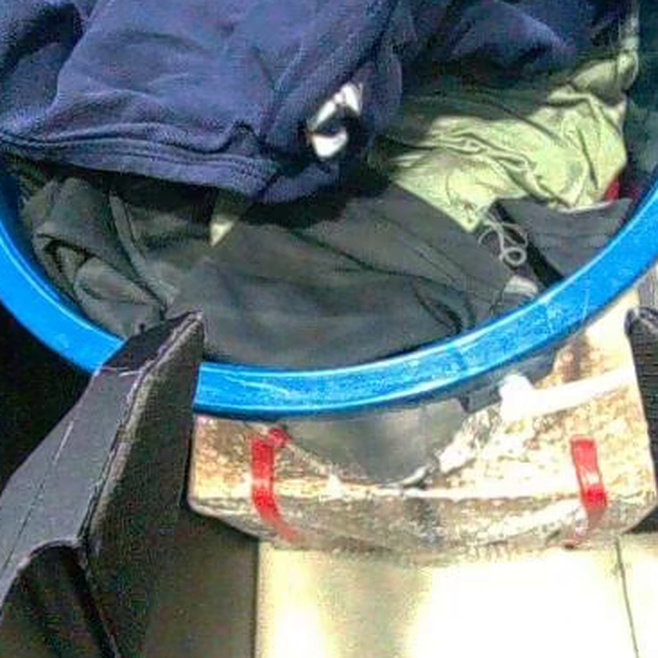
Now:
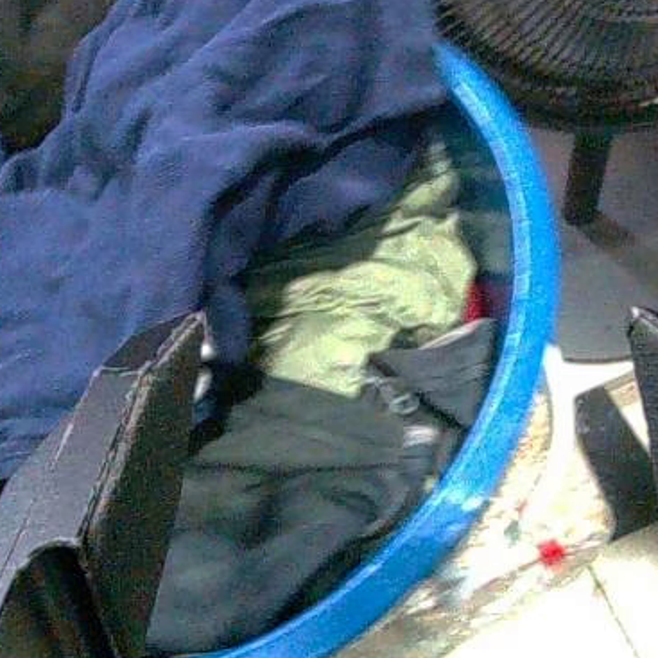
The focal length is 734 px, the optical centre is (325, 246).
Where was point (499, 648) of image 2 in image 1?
[502, 581]
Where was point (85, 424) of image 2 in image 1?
on the gripper
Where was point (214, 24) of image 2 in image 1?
out of view
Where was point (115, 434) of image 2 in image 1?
on the gripper
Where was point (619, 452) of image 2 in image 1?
out of view
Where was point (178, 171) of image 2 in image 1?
out of view
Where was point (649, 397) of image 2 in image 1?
on the gripper
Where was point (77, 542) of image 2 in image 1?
on the gripper
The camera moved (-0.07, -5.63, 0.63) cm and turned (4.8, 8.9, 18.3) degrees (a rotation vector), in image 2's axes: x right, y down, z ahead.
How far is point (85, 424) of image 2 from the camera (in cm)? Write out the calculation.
In image 1: it moves with the camera, so can't triangulate
Depth by eye ~ 8.1 cm
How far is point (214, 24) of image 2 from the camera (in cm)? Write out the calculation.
In image 1: out of view, so can't triangulate
Depth by eye ~ 30.8 cm
